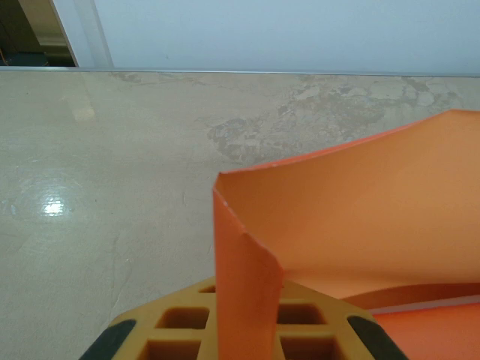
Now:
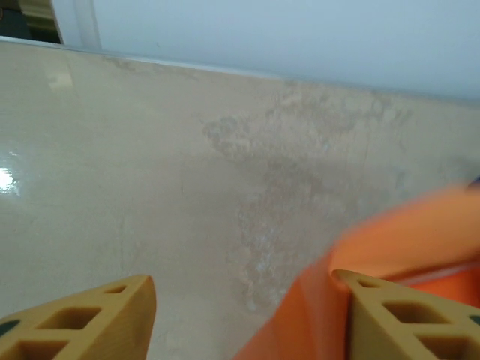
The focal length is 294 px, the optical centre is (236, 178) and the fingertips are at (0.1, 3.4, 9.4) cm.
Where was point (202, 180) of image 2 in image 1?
[205, 186]
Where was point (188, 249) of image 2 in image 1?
[186, 264]
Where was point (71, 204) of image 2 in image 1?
[65, 220]
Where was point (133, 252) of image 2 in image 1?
[126, 270]
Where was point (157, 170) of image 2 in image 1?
[158, 179]
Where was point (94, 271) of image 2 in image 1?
[83, 292]
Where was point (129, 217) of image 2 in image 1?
[123, 231]
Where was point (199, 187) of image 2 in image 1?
[201, 194]
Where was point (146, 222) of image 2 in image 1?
[142, 236]
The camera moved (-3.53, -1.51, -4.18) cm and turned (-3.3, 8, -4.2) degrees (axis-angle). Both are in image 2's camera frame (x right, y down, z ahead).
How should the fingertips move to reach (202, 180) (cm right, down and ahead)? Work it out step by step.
Same point in image 1: (205, 186)
Lens distortion: small
Without the rotation = (205, 186) rotated by (3.3, -8, 4.2) degrees = (163, 165)
Disparity in x = 163 - 202 = -39 px
Pixels from centre = 163 - 236 = -73 px
Depth = (focal length × move right - pixels from centre × move ahead) / disparity = (294 × (-3.53) - (-73) × (-4.18)) / (-39) = (-1037.82 - 305.14) / (-39) = -1342.96 / (-39) = 34.4 cm
Right of the camera = (x - centre x) × depth / focal length = (202 - 236) × 34.4 / 294 = -4.0 cm
Down from the camera = (y - centre y) × depth / focal length = (180 - 178) × 34.4 / 294 = 0.2 cm
From the fingertips = (right, down, depth) - fingertips = (-4.0, 0.2, 34.4) - (0.1, 3.4, 9.4) = (-4.1, -3.2, 25.0) cm
Between the fingers? no
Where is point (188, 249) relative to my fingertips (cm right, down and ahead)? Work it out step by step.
Same point in image 1: (186, 264)
Lens distortion: small
Without the rotation = (186, 264) rotated by (3.3, -8, 4.2) degrees = (138, 243)
Disparity in x = 138 - 188 = -50 px
Pixels from centre = 138 - 236 = -98 px
Depth = (focal length × move right - pixels from centre × move ahead) / disparity = (294 × (-3.53) - (-98) × (-4.18)) / (-50) = (-1037.82 - 409.64) / (-50) = -1447.46 / (-50) = 28.9 cm
Right of the camera = (x - centre x) × depth / focal length = (188 - 236) × 28.9 / 294 = -4.7 cm
Down from the camera = (y - centre y) × depth / focal length = (249 - 178) × 28.9 / 294 = 7.0 cm
From the fingertips = (right, down, depth) - fingertips = (-4.7, 7.0, 28.9) - (0.1, 3.4, 9.4) = (-4.8, 3.6, 19.5) cm
Between the fingers? no
